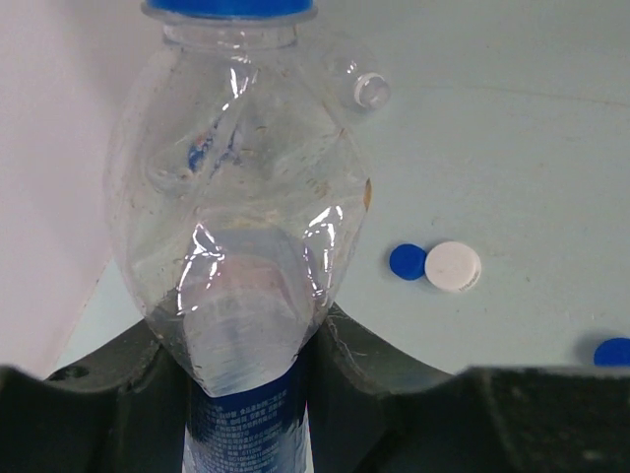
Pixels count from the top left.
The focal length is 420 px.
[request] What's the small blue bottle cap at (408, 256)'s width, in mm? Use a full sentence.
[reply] The width of the small blue bottle cap at (408, 256) is 29 mm.
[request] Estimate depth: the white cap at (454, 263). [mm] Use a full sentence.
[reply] The white cap at (454, 263) is at a depth of 325 mm.
